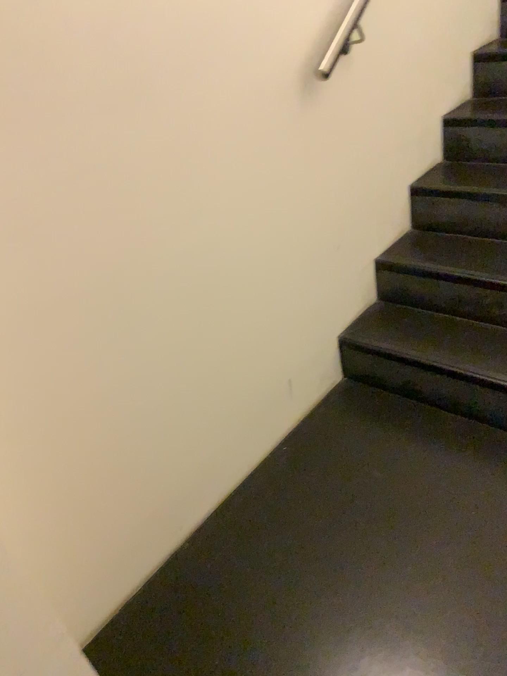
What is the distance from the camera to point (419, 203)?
2.09 m

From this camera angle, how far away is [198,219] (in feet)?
4.35

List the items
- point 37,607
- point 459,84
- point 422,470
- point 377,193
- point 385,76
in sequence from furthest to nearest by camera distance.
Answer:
point 459,84
point 377,193
point 385,76
point 422,470
point 37,607

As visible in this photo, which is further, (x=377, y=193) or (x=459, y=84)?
(x=459, y=84)

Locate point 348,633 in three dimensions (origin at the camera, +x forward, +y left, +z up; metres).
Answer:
(1.26, -0.22, -0.68)

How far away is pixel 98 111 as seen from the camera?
106 cm

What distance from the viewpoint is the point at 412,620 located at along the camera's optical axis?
1.26 meters

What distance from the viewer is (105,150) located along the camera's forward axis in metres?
1.10

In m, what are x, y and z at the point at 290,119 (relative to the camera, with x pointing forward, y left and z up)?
(1.49, -0.10, 0.56)

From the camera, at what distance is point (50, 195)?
3.39 ft

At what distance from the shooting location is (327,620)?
1.30 meters

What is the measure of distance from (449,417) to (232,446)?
2.26ft

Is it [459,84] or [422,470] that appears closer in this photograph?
[422,470]

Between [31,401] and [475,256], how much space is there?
1.48 meters

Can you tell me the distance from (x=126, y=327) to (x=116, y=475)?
357mm

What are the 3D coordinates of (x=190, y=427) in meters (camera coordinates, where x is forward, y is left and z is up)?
(1.48, 0.16, -0.26)

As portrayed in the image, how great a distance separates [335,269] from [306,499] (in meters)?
0.73

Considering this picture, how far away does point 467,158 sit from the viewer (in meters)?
2.11

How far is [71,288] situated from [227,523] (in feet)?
2.74

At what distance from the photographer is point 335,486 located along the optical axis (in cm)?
162

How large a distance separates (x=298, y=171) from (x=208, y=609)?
1.17 meters

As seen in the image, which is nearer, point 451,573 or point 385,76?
point 451,573

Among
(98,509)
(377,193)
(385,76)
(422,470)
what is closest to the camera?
(98,509)
